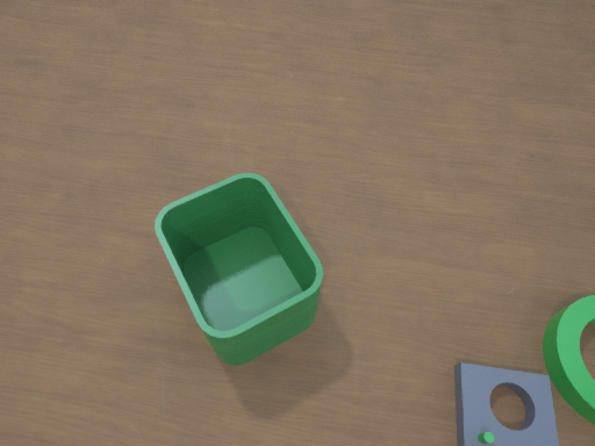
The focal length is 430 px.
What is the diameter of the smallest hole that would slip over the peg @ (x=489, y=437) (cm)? approximately 0.8cm
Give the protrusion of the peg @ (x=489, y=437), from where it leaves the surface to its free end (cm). approximately 1.3cm
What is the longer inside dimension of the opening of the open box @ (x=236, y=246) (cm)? approximately 11.4cm
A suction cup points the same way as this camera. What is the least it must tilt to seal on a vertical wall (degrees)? approximately 60 degrees
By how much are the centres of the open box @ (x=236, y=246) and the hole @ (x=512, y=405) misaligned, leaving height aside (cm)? approximately 24.7cm
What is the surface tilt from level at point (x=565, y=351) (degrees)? approximately 1 degree
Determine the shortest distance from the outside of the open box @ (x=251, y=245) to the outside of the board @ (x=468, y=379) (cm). approximately 13.0cm
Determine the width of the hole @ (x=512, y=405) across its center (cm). approximately 3.7cm
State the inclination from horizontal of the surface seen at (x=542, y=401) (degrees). approximately 0 degrees
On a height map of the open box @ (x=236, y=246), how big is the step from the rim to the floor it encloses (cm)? approximately 8.6cm
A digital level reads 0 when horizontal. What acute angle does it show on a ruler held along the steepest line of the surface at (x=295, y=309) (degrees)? approximately 89 degrees
